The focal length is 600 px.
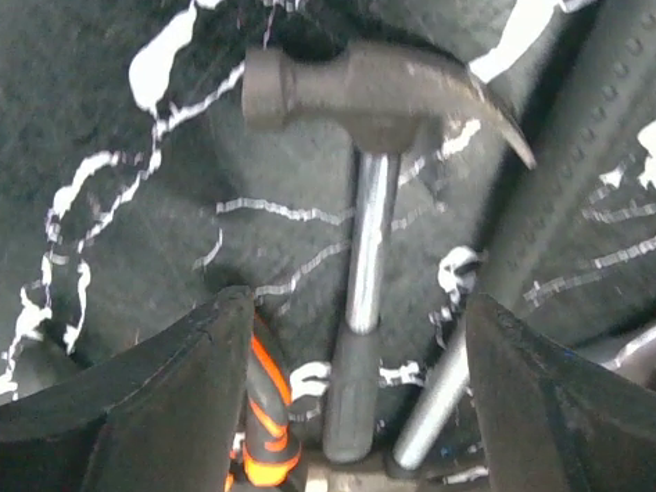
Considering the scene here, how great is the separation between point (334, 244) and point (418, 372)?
70 millimetres

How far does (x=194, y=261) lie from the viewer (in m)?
0.17

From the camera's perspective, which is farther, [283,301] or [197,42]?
[283,301]

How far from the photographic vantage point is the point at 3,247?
0.545ft

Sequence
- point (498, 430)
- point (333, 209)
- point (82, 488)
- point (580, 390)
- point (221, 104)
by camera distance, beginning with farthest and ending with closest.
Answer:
point (333, 209) > point (221, 104) > point (498, 430) > point (580, 390) > point (82, 488)

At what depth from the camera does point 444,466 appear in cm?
26.2

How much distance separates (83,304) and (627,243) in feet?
0.53

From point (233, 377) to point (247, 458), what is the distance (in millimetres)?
102

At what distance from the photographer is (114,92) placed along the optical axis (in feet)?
0.44

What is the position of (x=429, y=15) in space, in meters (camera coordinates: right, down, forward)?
(0.021, -0.048, 0.124)

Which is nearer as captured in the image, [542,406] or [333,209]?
[542,406]

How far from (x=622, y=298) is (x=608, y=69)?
8.9 cm

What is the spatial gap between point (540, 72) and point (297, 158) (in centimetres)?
6.1

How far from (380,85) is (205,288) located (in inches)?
3.37

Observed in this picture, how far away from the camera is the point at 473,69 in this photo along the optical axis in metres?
0.13

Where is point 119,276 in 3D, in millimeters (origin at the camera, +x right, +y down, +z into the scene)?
(-59, 9, 175)

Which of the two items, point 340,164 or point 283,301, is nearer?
point 340,164

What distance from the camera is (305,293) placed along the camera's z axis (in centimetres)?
18.3

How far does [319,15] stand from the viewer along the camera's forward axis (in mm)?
123

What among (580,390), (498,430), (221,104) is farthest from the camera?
(221,104)

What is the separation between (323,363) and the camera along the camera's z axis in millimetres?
208

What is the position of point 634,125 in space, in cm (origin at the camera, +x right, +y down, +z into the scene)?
(7.6, -3.0, 14.3)

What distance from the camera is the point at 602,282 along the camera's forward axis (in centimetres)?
18.3
